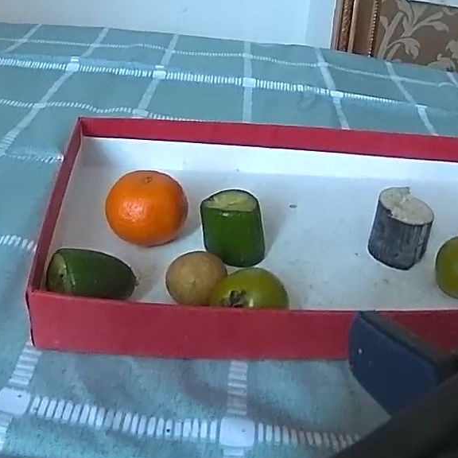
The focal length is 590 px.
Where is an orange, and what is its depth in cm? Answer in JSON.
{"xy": [145, 207], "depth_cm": 31.2}
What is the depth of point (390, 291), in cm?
29.7
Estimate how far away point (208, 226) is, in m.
0.307
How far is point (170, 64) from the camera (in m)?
0.631
